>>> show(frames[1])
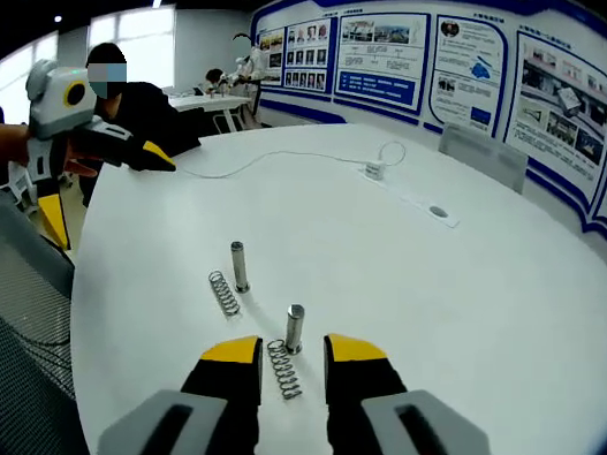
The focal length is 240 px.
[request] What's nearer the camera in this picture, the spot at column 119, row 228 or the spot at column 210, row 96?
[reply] spot at column 119, row 228
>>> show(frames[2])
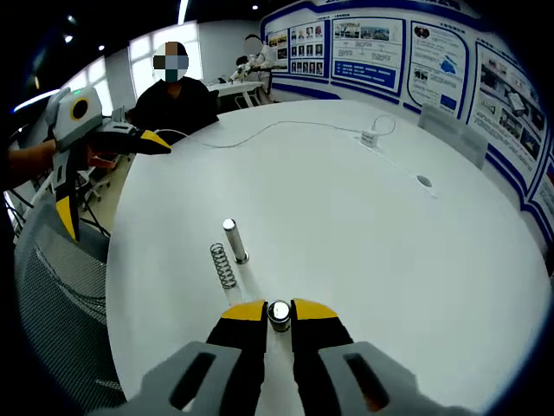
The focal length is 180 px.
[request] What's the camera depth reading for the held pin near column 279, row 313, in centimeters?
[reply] 10
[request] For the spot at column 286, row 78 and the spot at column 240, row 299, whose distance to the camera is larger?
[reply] spot at column 286, row 78
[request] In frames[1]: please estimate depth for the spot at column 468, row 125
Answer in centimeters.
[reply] 156
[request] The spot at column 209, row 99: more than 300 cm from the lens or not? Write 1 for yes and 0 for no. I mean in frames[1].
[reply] 0
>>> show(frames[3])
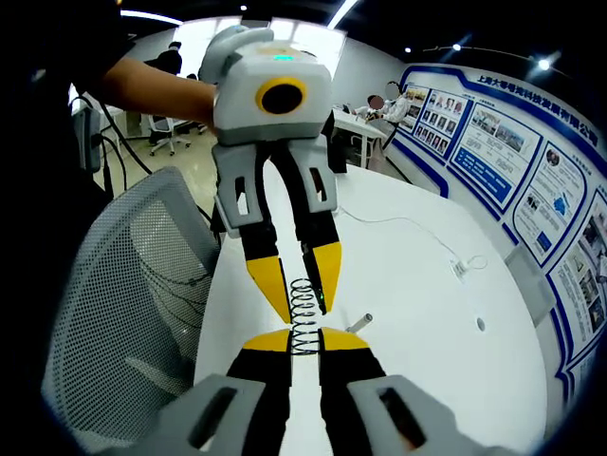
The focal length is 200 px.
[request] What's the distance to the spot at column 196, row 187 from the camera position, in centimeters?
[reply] 167
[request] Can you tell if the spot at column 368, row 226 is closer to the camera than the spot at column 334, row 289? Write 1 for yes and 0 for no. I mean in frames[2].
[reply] 0
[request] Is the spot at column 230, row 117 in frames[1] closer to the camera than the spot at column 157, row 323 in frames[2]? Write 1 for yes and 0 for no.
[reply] 0
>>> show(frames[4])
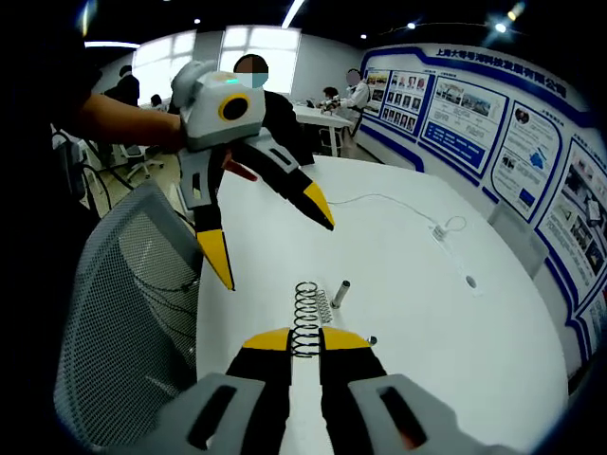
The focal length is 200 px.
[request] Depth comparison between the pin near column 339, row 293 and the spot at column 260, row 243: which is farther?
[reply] spot at column 260, row 243
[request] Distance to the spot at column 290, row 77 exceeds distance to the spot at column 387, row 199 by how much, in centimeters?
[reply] 275
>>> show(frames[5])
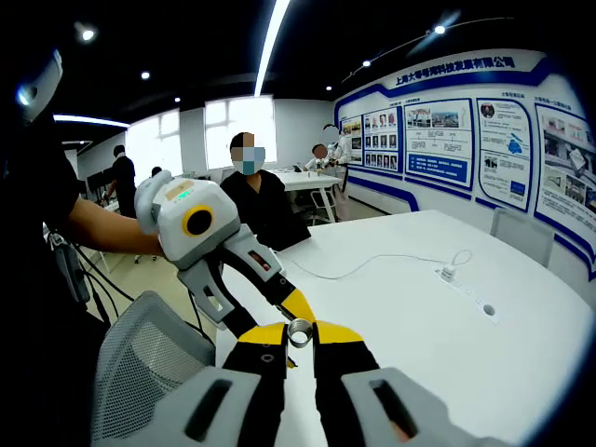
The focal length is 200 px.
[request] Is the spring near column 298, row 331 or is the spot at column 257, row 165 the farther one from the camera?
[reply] spot at column 257, row 165
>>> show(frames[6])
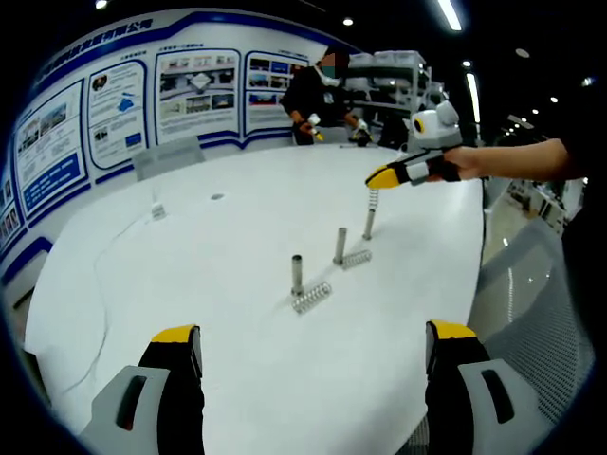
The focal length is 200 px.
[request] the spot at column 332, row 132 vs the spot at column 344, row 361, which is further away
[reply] spot at column 332, row 132
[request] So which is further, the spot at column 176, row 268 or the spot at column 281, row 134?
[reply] spot at column 281, row 134
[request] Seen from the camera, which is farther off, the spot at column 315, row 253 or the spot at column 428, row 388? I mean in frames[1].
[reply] spot at column 315, row 253
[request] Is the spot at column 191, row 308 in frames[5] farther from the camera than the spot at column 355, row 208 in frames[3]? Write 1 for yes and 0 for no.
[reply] 1
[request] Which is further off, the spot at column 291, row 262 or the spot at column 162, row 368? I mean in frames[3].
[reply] spot at column 291, row 262
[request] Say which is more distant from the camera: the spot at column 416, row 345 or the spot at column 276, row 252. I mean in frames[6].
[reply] spot at column 276, row 252
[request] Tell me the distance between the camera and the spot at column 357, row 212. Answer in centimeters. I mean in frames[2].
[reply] 24
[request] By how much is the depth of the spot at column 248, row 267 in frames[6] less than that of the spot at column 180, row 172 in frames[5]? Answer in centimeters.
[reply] 358
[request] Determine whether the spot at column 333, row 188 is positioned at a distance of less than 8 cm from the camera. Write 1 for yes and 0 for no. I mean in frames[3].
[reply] 0
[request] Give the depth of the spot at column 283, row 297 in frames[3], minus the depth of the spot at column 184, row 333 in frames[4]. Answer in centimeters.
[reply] -12
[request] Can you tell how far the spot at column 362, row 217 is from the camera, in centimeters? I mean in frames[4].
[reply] 50
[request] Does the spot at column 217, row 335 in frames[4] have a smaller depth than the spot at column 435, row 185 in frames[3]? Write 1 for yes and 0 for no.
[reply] 1
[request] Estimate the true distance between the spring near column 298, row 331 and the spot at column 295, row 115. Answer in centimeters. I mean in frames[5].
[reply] 500
